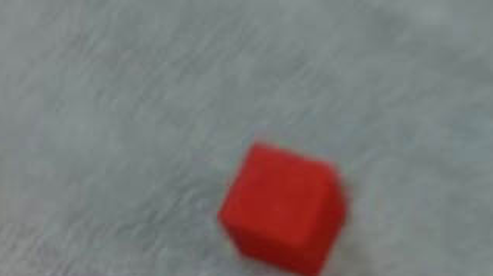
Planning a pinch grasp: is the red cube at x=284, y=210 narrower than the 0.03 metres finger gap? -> no
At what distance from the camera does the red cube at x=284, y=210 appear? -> around 38.4 centimetres
